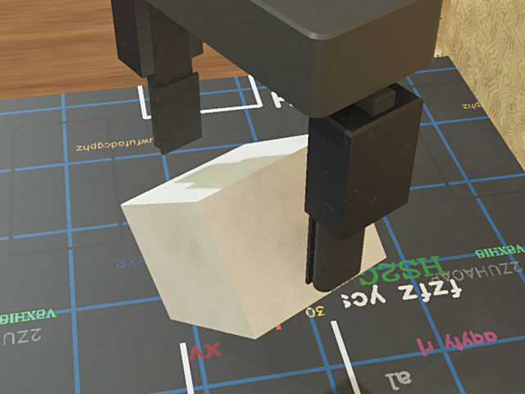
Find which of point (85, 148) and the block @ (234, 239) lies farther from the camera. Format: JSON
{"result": "point (85, 148)"}
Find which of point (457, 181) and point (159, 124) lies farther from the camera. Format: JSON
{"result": "point (457, 181)"}
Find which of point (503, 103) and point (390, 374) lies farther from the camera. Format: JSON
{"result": "point (503, 103)"}
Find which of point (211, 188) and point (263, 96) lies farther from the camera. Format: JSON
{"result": "point (263, 96)"}
